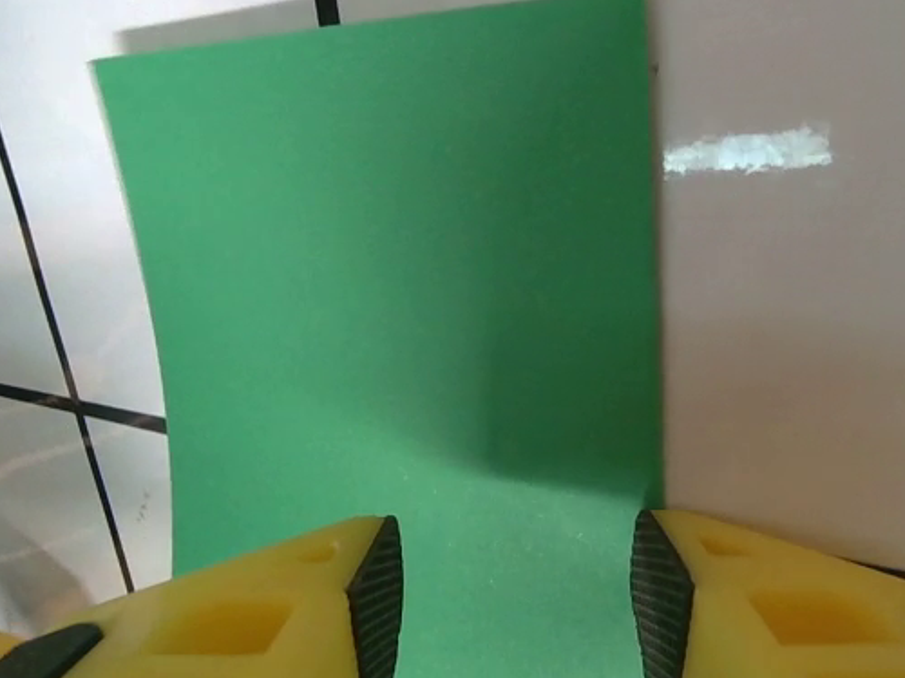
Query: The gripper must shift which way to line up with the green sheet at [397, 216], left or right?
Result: Left, as far as I can tell.
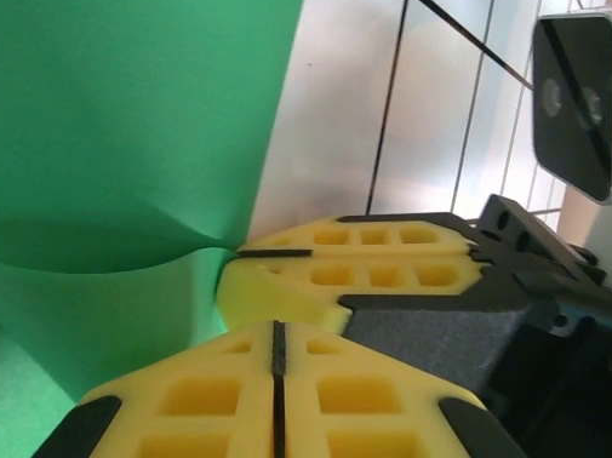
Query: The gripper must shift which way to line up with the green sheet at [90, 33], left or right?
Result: Left, as far as I can tell.
